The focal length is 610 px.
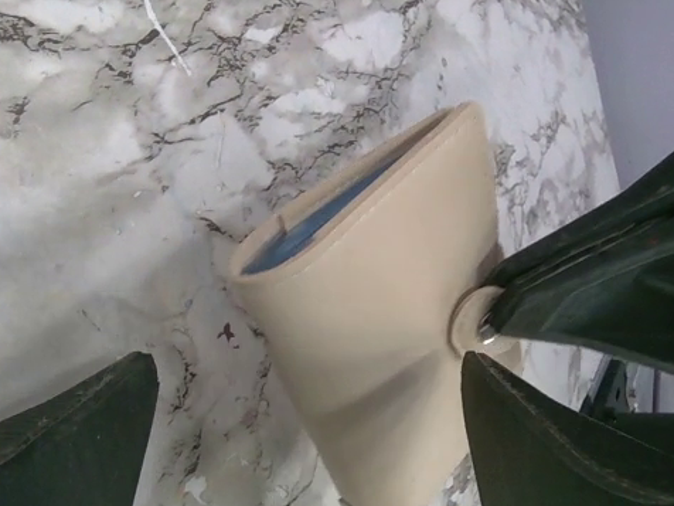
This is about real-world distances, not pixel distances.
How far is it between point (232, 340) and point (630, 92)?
0.605 meters

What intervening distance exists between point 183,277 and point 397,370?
0.072 meters

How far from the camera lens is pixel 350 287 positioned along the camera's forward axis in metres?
0.129

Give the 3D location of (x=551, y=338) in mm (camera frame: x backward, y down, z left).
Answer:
(-158, 22, -56)

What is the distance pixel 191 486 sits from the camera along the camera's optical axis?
0.172 metres

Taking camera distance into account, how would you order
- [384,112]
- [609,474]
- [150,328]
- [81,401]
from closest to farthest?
[609,474] < [81,401] < [150,328] < [384,112]

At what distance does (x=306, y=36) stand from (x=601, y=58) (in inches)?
20.29

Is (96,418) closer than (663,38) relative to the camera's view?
Yes

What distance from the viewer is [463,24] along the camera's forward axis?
378mm

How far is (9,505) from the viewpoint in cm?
7.9

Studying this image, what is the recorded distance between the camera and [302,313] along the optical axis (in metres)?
0.126

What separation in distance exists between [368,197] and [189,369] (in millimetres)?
83

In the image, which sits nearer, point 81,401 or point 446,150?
point 81,401

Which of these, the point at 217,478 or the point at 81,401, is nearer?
the point at 81,401

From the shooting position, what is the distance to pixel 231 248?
0.198 m

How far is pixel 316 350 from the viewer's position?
0.132 metres

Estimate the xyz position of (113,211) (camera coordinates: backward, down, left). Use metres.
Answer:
(-0.165, -0.011, 0.060)

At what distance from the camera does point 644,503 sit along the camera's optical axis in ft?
0.201

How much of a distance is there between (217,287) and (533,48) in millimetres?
388

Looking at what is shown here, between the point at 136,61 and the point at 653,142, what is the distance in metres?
0.621

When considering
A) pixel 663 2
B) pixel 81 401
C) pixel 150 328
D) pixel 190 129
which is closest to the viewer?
pixel 81 401

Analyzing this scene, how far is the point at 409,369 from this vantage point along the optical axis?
148 millimetres

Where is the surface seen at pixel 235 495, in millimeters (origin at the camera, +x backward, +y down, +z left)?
(-185, 75, 31)
